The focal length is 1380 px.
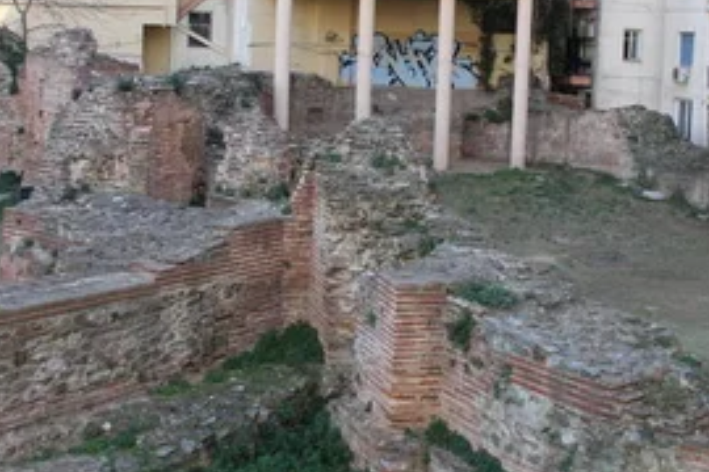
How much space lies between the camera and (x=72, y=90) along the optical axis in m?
24.2

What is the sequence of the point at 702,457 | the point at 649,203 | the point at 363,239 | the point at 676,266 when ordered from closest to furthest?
the point at 702,457 → the point at 363,239 → the point at 676,266 → the point at 649,203

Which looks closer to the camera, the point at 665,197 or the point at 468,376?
the point at 468,376

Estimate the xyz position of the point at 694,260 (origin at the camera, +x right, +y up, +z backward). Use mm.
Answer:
(6193, -447, -25208)

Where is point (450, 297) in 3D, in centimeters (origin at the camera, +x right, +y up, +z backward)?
(70, -45, -1008)

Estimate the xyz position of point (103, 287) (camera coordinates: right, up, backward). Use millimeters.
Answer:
(-1994, -404, -10999)

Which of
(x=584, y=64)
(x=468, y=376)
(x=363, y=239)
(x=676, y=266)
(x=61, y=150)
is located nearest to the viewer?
(x=468, y=376)

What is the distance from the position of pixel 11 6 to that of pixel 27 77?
906cm

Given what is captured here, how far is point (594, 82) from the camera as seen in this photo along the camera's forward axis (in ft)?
125

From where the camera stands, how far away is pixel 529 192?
101 feet

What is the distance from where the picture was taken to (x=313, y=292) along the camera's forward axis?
1317 cm

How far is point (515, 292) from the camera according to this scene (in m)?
10.0

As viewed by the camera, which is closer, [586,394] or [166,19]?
[586,394]

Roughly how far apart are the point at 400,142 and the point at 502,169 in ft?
68.9

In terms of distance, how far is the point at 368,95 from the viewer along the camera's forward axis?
33075 mm

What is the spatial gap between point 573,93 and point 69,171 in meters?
23.6

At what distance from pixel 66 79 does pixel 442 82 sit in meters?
11.1

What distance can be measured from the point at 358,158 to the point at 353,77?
78.1ft

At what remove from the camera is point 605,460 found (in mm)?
8369

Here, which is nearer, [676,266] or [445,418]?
[445,418]

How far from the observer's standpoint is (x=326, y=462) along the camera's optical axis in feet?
36.0

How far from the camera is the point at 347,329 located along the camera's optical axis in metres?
12.6

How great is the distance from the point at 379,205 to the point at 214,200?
3784 mm
